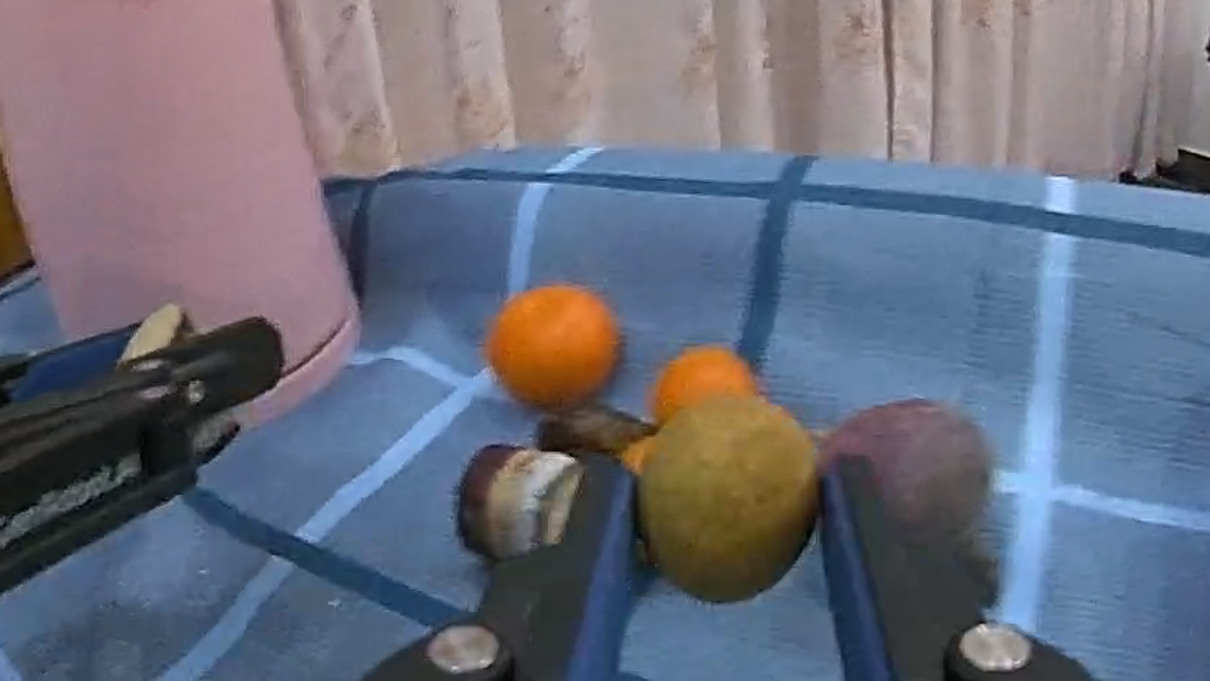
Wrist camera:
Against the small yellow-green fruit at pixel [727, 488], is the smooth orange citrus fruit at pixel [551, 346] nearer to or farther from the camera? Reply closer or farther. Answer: Farther
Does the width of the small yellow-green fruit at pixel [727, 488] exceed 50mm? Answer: No
